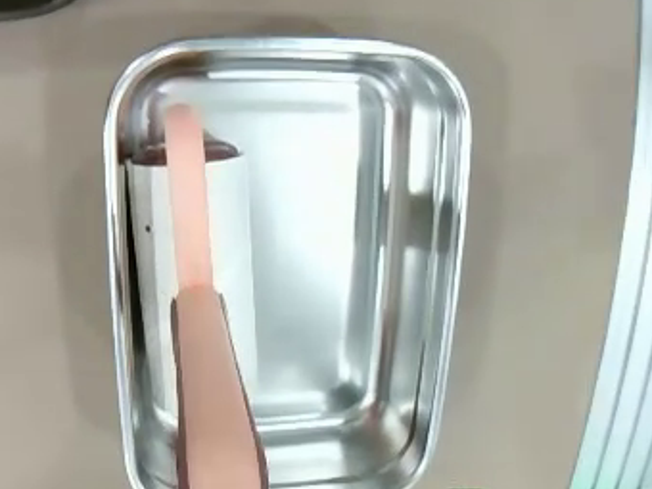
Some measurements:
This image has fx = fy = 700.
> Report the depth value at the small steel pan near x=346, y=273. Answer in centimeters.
31 centimeters
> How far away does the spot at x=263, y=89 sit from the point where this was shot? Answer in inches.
11 inches
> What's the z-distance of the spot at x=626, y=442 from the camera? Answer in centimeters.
58 centimeters
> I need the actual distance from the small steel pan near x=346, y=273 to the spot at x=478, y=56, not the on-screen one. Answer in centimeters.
11 centimeters
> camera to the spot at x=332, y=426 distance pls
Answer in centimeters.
32 centimeters
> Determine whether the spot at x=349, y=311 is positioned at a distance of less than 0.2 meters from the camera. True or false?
false
